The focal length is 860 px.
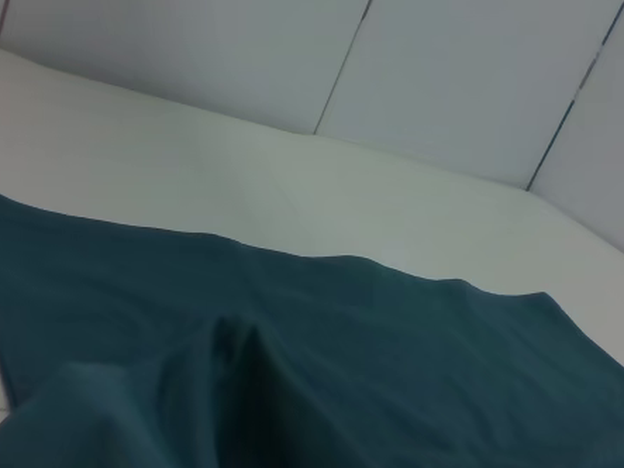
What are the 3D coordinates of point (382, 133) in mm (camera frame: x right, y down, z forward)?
(91, -131, 1117)

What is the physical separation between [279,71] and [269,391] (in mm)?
691

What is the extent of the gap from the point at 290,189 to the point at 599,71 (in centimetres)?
61.8

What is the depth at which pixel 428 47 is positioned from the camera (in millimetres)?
1092

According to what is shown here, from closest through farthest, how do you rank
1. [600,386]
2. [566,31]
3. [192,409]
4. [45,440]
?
1. [45,440]
2. [192,409]
3. [600,386]
4. [566,31]

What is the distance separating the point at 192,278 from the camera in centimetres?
55.0

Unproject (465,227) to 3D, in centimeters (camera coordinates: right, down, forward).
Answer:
(16.8, -0.7, 95.6)

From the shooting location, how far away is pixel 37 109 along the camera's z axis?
741 millimetres

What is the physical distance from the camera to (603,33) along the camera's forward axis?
4.012ft

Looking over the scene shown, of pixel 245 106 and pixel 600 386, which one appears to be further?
pixel 245 106

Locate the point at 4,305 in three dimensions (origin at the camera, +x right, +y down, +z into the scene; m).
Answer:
(-0.157, 0.037, 0.435)

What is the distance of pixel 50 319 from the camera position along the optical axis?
1.446ft

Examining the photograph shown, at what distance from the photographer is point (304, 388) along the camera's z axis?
37.3 centimetres

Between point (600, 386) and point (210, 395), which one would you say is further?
point (600, 386)

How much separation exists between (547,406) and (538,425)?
0.04 metres

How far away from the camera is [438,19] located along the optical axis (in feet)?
3.54

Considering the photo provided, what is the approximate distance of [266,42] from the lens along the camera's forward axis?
0.98 meters

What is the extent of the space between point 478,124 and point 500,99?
0.150 ft

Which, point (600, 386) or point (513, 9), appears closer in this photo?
point (600, 386)

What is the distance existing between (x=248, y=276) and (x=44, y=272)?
15.2 cm

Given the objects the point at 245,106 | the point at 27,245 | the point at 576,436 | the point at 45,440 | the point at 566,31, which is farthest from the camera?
the point at 566,31

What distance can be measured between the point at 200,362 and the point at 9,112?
17.35 inches

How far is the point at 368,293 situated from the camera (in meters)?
0.65
